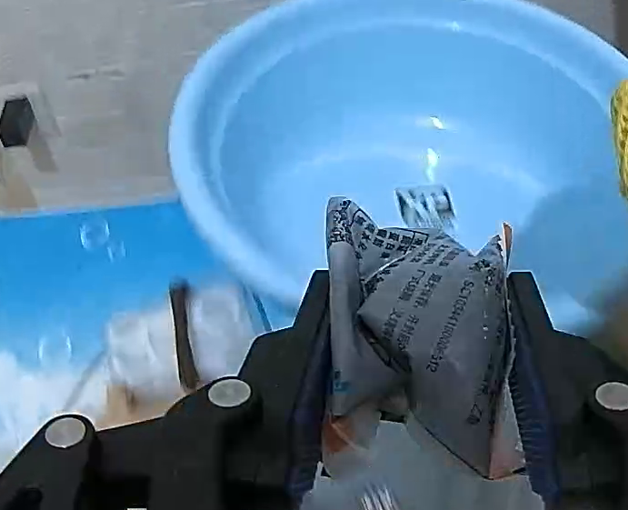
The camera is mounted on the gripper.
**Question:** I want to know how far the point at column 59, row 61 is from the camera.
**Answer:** 70.0 centimeters.

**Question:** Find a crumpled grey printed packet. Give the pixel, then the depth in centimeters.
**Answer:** column 426, row 338, 10.4 centimeters

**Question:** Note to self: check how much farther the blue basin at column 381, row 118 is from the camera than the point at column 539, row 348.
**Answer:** 27.1 centimeters.

